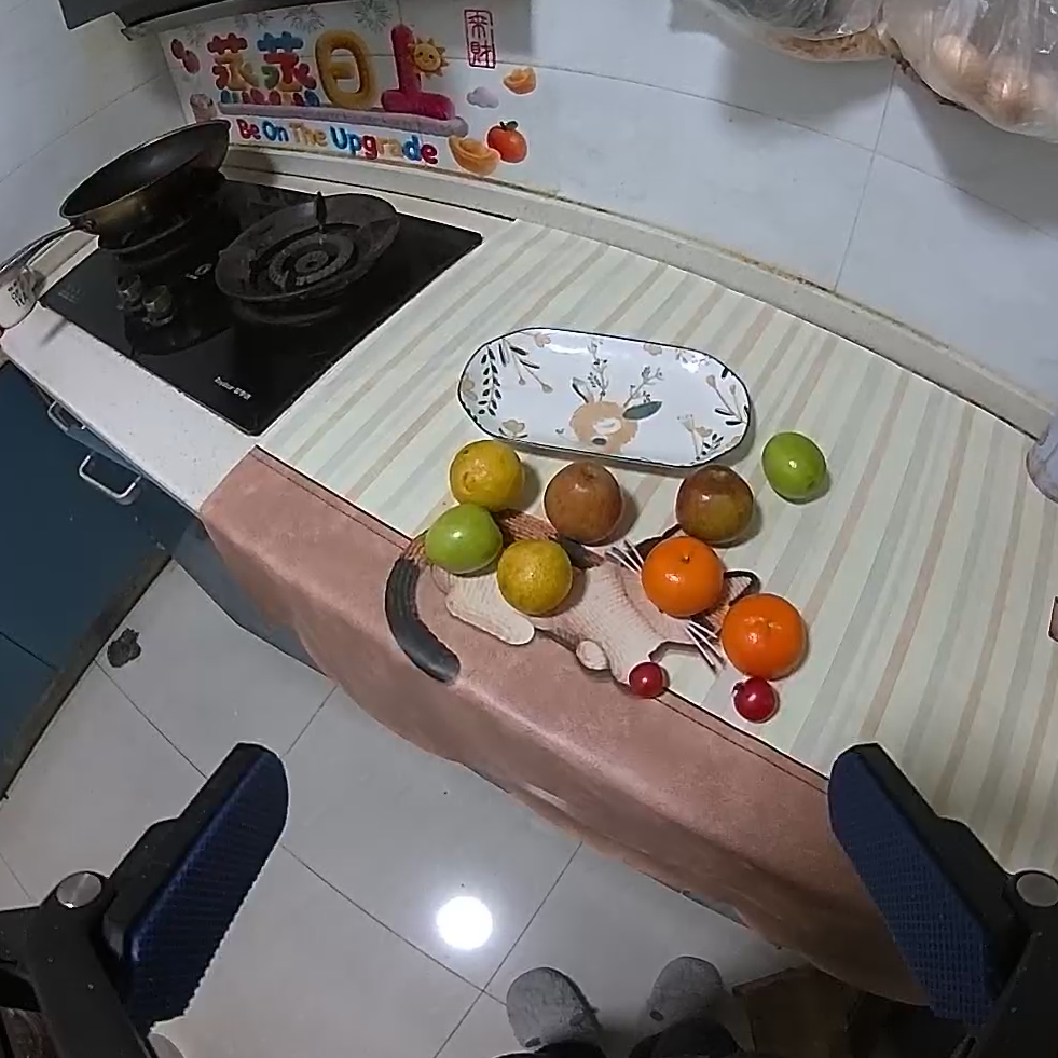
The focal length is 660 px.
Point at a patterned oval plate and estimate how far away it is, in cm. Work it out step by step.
Location: (552, 388)
Edge pixels: (462, 373), (749, 418)
Span in pixels = √((749 - 462)² + (418 - 373)²) = 291 px
True span ≈ 28.0 cm
Distance = focal length · true span / span in pixels = 660 · 28.0 / 291 = 63.5 cm
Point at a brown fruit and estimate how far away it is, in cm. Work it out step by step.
Location: (582, 500)
Edge pixels: (584, 462), (584, 543)
Span in pixels = 543 - 462 = 81 px
True span ≈ 6.4 cm
Distance = focal length · true span / span in pixels = 660 · 6.4 / 81 = 52.1 cm
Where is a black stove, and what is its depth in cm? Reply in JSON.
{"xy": [146, 297], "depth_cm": 72.0}
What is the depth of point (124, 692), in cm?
128.7
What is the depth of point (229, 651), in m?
1.341
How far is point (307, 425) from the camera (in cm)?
63.6
